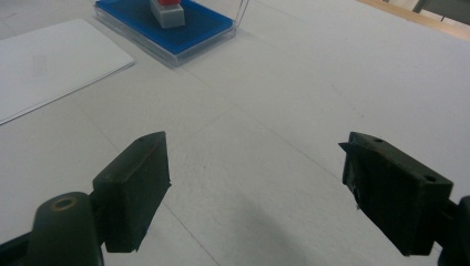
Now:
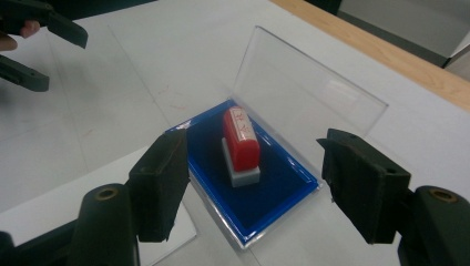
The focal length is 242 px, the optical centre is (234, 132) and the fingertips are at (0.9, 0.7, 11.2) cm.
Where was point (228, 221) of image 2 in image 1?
[161, 44]
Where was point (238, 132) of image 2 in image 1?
out of view
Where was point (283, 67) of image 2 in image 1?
out of view
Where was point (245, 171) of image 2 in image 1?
[170, 6]
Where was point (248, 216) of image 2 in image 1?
[177, 41]
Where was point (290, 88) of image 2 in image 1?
out of view
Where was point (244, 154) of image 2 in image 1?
out of view
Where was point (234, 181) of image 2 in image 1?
[162, 18]
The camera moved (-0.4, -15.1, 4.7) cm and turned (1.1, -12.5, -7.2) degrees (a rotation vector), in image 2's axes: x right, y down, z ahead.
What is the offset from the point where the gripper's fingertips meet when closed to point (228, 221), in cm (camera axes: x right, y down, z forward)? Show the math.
Match in image 1: (161, 44)
Lens distortion: small
Without the rotation = (161, 44) rotated by (-1.1, 12.5, 7.2) degrees = (227, 47)
Parallax in y = 47 − 221 = -174 px
Pixels from centre = 47 − 132 = -85 px
Depth = (focal length × move down − pixels from centre × move ahead) / parallax = (242 × (-15.1) − (-85) × 4.7) / (-174) = (-3654.2 − (-399.5)) / (-174) = -3254.7 / (-174) = 18.7 cm
Right of the camera = (x − centre x) × depth / focal length = (228 − 234) × 18.7 / 242 = -0.5 cm
Down from the camera = (y − centre y) × depth / focal length = (221 − 132) × 18.7 / 242 = 6.9 cm
Offset = (right, down, depth) − fingertips = (-0.5, 6.9, 18.7) − (0.9, 0.7, 11.2) = (-1.4, 6.2, 7.5) cm
Between the fingers? no
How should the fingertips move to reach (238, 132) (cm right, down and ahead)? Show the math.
Match in image 1: out of view, so can't triangulate
Estimated depth ≈ 18.3 cm
Right of the camera = (x − centre x) × depth / focal length = (238 − 234) × 18.3 / 242 = 0.3 cm
Down from the camera = (y − centre y) × depth / focal length = (132 − 132) × 18.3 / 242 = 0.0 cm
Offset = (right, down, depth) − fingertips = (0.3, 0.0, 18.3) − (0.9, 0.7, 11.2) = (-0.6, -0.7, 7.1) cm
Between the fingers? no
